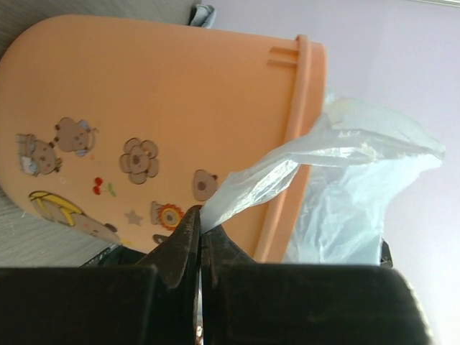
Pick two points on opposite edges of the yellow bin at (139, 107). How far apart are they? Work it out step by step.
Real span ≈ 18.2 cm
Edge pixels: (140, 250), (161, 24)
Span in the image = √((161 − 140)² + (250 − 24)²) = 227 px
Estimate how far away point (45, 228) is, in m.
0.361
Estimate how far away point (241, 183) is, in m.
0.142
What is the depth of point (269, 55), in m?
0.217
